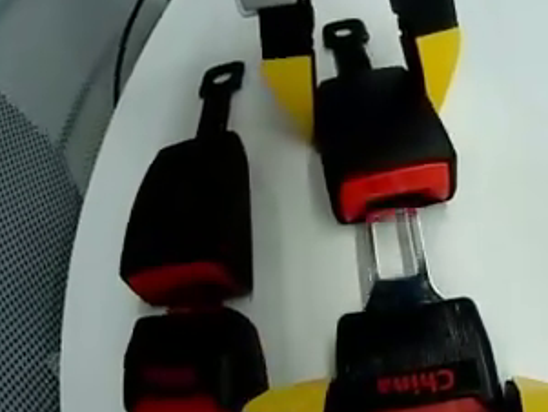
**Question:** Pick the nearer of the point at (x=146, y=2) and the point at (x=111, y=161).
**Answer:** the point at (x=111, y=161)

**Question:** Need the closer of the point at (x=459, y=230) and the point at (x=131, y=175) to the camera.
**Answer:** the point at (x=459, y=230)

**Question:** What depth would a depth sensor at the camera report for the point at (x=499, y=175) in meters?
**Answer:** around 0.15 meters

